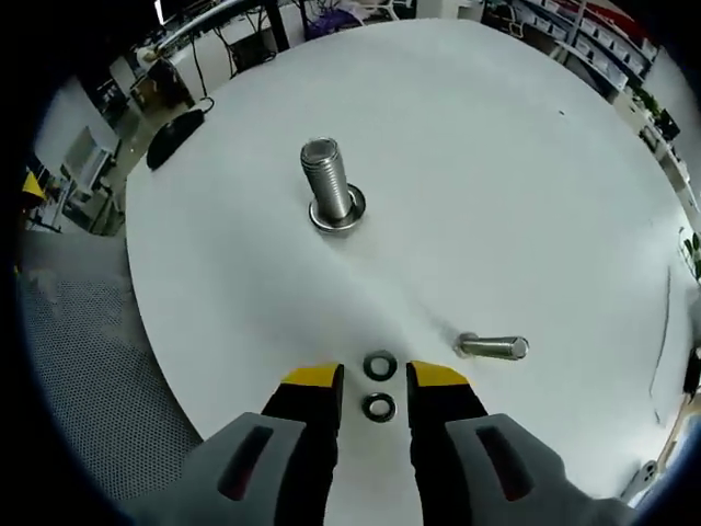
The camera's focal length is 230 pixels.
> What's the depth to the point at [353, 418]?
Roughly 11.5 centimeters.
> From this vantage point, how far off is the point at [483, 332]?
The point at [483, 332] sits about 12.6 centimeters away.
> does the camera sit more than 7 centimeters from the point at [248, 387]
yes
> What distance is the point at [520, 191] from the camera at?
15.8 centimeters or so.
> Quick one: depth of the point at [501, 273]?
Somewhere near 13.7 centimeters.
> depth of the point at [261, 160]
It's 18.2 centimeters away.
